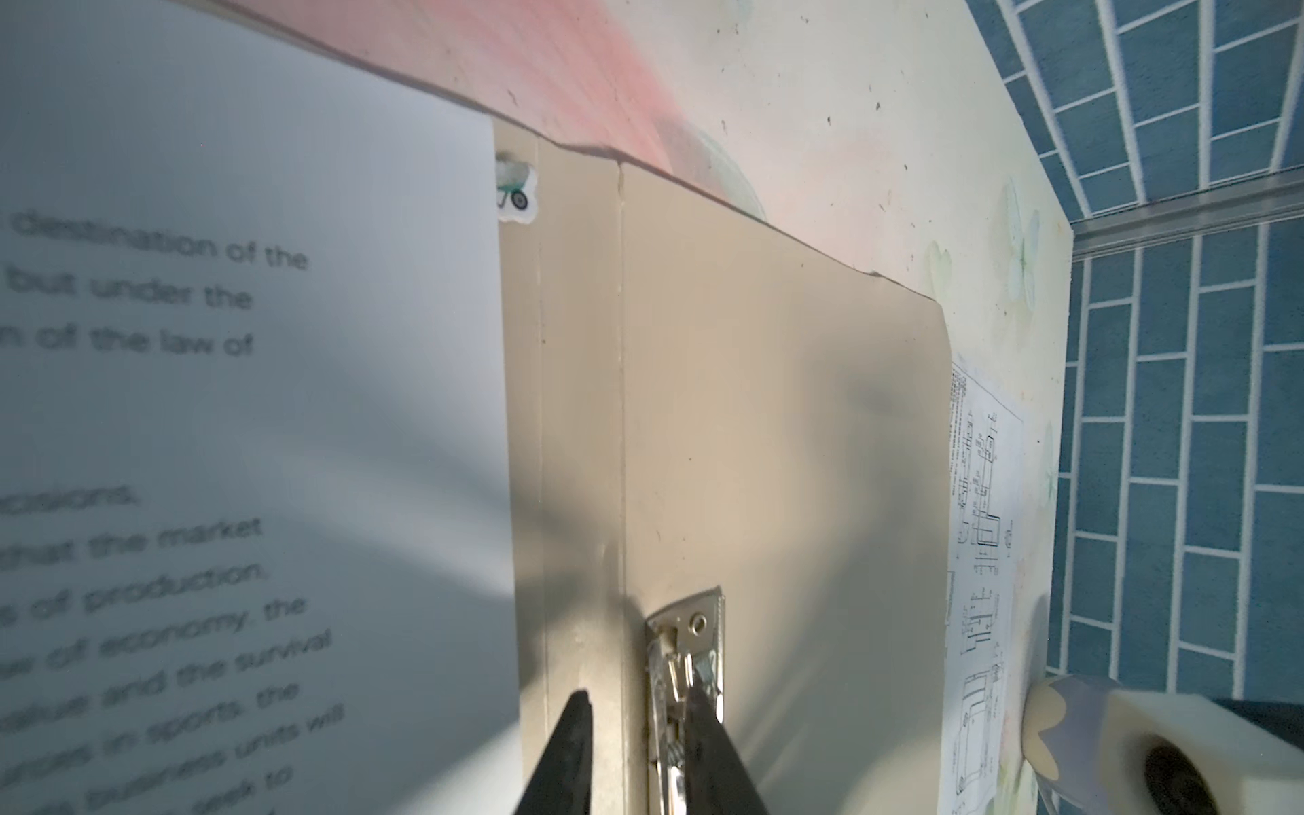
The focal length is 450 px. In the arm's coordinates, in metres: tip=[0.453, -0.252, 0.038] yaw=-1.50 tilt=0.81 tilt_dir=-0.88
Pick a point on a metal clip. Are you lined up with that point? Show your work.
Metal clip: pixel (685, 629)
Going straight down, the gripper lands at: (576, 668)
Gap right in the image ≈ 0.035 m
Gap up in the image ≈ 0.000 m
Image right, in the arm's axes = (cos(yaw), sin(yaw)) = (cos(-1.50), sin(-1.50)) = (0.071, -0.997)
Image up, in the arm's axes = (-sin(yaw), cos(yaw)) = (0.997, 0.071)
Move = gap right * image right + gap up * image up = 0.035 * (0.071, -0.997) + 0.000 * (0.997, 0.071) = (0.002, -0.035) m
Goal = tip + move = (0.453, -0.252) + (0.002, -0.035) = (0.455, -0.287) m
Distance to move = sqrt(0.002^2 + (-0.035)^2) = 0.035 m
Lined up (within 0.02 m)? 0.035 >= 0.02, so no
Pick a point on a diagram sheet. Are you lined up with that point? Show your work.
Diagram sheet: pixel (985, 422)
Going straight down, the gripper lands at: (576, 668)
Gap right in the image ≈ 0.340 m
Gap up in the image ≈ 0.056 m
Image right, in the arm's axes = (cos(yaw), sin(yaw)) = (cos(-1.50), sin(-1.50)) = (0.071, -0.997)
Image up, in the arm's axes = (-sin(yaw), cos(yaw)) = (0.997, 0.071)
Move = gap right * image right + gap up * image up = 0.340 * (0.071, -0.997) + 0.056 * (0.997, 0.071) = (0.080, -0.335) m
Goal = tip + move = (0.453, -0.252) + (0.080, -0.335) = (0.533, -0.587) m
Distance to move = sqrt(0.080^2 + (-0.335)^2) = 0.344 m
Lined up (within 0.02 m)? 0.344 >= 0.02, so no
